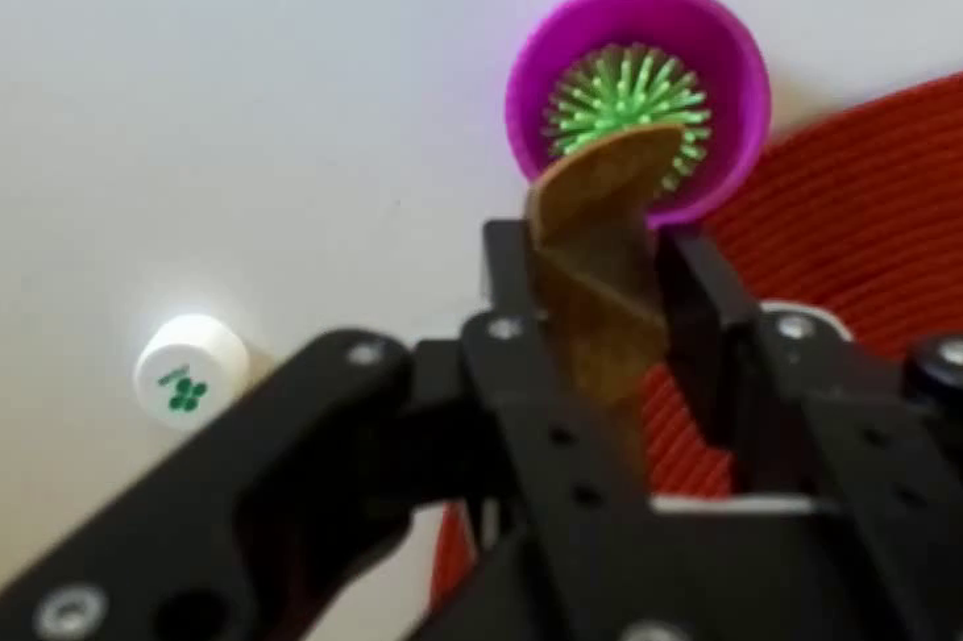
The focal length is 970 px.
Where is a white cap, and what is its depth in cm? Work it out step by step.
Location: (195, 362)
Edge pixels: (148, 412), (230, 331)
Apparent size = sqrt((230 - 148)^2 + (412 - 331)^2) = 115 px
Physical size: about 3.2 cm
Depth = focal length * physical size / apparent size = 970 * 3.2 / 115 = 27.0 cm
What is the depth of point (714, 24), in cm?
21.1
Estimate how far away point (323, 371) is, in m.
0.115
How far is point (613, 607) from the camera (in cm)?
7.3
